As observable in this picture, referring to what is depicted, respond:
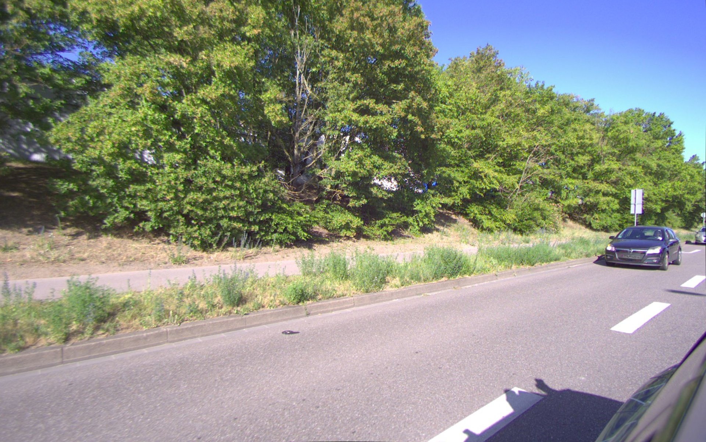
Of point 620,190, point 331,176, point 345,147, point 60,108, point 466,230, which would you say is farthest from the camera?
point 620,190

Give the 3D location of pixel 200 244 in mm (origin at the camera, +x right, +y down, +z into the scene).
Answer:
(-3853, 701, 9540)

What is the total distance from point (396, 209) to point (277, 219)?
23.4ft

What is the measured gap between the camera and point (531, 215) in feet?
72.1

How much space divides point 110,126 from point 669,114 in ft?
176

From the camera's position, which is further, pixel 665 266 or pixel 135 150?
pixel 665 266

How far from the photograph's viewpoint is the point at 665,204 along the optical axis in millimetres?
40438

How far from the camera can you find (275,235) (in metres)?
10.4

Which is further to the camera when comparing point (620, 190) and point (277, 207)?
point (620, 190)

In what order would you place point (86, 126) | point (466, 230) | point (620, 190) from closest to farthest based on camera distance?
point (86, 126) < point (466, 230) < point (620, 190)

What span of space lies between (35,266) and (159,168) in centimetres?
314

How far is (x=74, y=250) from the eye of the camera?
26.6 ft

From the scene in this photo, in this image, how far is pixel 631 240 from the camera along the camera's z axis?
12577 millimetres

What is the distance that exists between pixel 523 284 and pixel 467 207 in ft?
42.2

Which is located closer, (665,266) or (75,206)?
(75,206)

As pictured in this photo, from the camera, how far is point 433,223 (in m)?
16.8

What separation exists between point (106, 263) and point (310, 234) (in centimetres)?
540

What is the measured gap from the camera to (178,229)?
9.17 metres

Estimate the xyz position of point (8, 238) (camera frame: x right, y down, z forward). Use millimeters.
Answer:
(-7322, 441, 7867)

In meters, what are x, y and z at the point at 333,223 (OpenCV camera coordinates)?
(-0.52, 0.20, 12.72)

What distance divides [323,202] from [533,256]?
7.85m

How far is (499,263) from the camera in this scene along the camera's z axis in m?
10.4

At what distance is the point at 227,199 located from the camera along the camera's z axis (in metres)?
10.1
